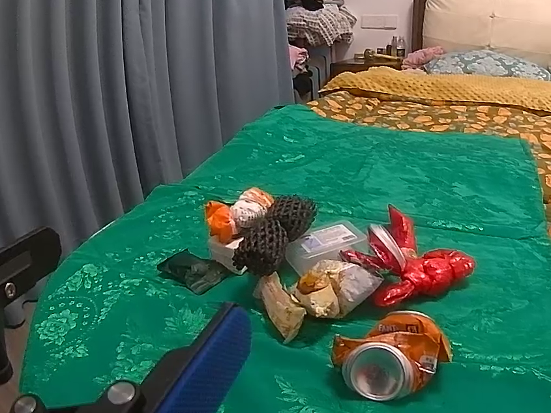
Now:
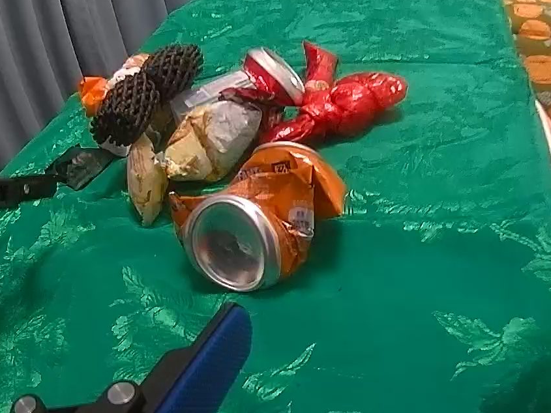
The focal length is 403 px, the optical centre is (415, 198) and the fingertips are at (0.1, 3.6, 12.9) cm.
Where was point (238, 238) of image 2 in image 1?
[386, 370]
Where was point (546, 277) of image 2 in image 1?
out of view
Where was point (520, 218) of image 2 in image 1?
[550, 366]
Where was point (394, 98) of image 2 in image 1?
[466, 272]
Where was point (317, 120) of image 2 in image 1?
[416, 285]
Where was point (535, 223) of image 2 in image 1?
out of view
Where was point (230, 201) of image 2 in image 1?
[385, 348]
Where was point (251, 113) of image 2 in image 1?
[375, 277]
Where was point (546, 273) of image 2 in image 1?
out of view
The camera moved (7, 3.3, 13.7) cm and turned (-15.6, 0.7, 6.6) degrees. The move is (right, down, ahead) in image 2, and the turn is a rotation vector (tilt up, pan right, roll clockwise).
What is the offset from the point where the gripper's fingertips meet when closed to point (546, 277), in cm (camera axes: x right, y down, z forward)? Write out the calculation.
Same point in image 1: out of view, so can't triangulate
Depth ≈ 18.1 cm
Right of the camera ≈ 6.2 cm
Down from the camera ≈ 3.8 cm
From the fingertips = (right, down, depth) - fingertips = (6.2, 3.8, 18.1) - (0.1, 3.6, 12.9) = (6.1, 0.2, 5.2) cm
Between the fingers? no
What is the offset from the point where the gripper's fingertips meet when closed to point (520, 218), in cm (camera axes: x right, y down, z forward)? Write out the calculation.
Same point in image 1: (550, 366)
Lens distortion: too large to triangulate
Depth ≈ 20.9 cm
Right of the camera ≈ 5.6 cm
Down from the camera ≈ 1.1 cm
From the fingertips = (right, down, depth) - fingertips = (5.6, 1.1, 20.9) - (0.1, 3.6, 12.9) = (5.5, -2.5, 8.0) cm
Between the fingers? no
